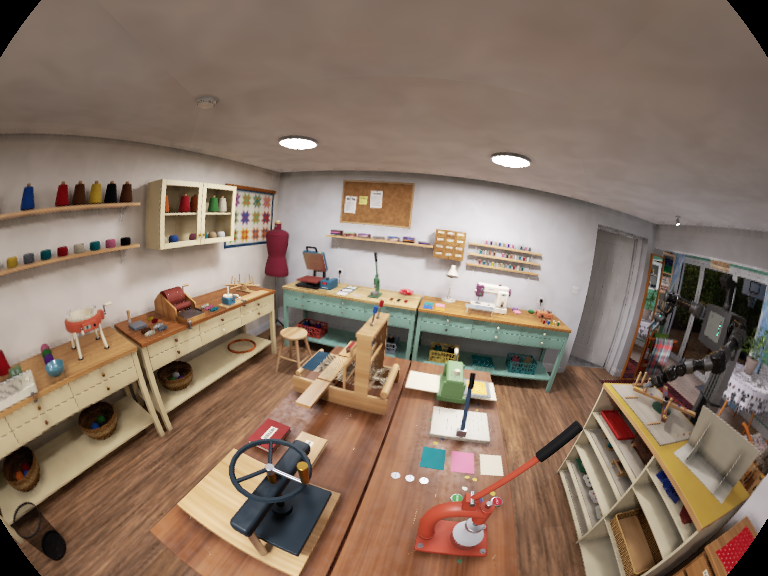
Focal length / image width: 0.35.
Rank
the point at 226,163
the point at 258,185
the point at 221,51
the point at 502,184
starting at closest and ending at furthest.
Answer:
the point at 221,51 → the point at 226,163 → the point at 502,184 → the point at 258,185

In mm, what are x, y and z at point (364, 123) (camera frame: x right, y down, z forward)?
(-125, -1052, 1504)

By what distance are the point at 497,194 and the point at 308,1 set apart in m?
2.846

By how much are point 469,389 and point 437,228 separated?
2.345 meters

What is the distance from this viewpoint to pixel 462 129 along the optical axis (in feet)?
4.635

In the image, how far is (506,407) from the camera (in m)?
2.351

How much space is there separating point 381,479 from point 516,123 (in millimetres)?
1740

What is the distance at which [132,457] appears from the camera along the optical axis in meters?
1.056

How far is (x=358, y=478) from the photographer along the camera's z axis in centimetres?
75.0

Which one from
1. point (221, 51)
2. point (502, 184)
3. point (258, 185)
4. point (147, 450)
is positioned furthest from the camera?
point (258, 185)

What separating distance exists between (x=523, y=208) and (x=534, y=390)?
2.119 m

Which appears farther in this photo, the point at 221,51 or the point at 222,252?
the point at 222,252

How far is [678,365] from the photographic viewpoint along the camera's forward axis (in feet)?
2.447

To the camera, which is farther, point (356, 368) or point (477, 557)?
point (356, 368)

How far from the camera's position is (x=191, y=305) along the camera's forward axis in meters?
1.900

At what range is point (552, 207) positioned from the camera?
2668mm

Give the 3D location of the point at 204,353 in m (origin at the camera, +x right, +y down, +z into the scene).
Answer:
(-1.966, 0.717, 2.445)

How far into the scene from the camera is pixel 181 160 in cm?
180.4

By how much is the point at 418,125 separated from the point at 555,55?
3.418 ft

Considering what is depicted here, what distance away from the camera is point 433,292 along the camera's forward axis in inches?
127.36

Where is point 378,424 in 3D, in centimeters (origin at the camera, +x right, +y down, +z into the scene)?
(-2.3, 57.7, 104.2)

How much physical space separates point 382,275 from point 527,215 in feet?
6.292

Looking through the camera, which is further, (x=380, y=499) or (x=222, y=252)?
(x=222, y=252)
